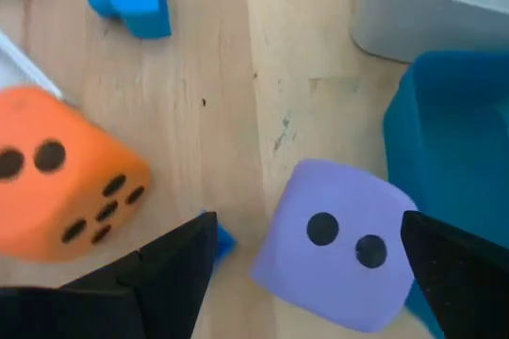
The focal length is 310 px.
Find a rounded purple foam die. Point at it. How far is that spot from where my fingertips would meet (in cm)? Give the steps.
Where the fingertips would meet: at (308, 223), depth ≈ 10.9 cm
Rounded purple foam die: at (331, 264), depth ≈ 14.9 cm
Ahead = object depth - fingertip depth = 14.9 - 10.9 = 4.0 cm
Right of the fingertips ≈ 1.5 cm
Down from the fingertips ≈ 2.7 cm
Straight-line distance = √(ahead² + right² + down²) = √(4.0² + 1.5² + 2.7²) = 5.1 cm
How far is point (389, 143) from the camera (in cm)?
23.6
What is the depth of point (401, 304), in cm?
14.8
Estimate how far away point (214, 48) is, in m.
0.259
